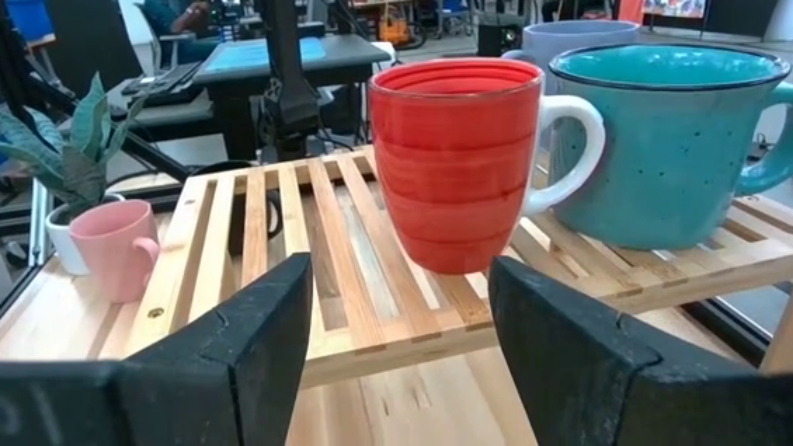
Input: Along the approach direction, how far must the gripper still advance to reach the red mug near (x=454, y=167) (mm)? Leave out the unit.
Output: 114
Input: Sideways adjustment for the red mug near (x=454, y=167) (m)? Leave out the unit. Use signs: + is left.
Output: -0.032
